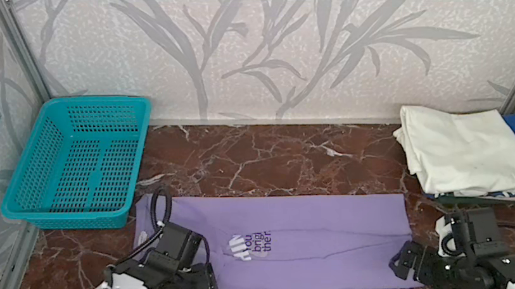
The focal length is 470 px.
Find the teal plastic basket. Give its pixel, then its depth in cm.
(81, 167), 114.3 cm
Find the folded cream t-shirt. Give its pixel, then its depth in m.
(475, 152), 1.061 m
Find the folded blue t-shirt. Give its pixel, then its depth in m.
(514, 121), 1.203 m
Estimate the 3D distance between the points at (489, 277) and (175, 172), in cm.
74.5
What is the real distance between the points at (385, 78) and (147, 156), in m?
0.635
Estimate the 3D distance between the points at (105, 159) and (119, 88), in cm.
18.7
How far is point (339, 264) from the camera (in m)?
0.982
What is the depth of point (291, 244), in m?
1.011
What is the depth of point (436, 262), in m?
0.778
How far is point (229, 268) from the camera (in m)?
0.936
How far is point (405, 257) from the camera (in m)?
0.796
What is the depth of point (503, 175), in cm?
100.8
